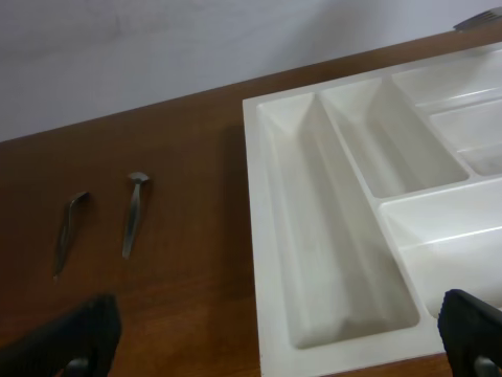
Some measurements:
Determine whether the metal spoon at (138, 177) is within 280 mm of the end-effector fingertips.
no
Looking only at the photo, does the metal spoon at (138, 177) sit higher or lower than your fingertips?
higher
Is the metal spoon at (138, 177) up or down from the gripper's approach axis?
down
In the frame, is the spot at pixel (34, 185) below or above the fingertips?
above
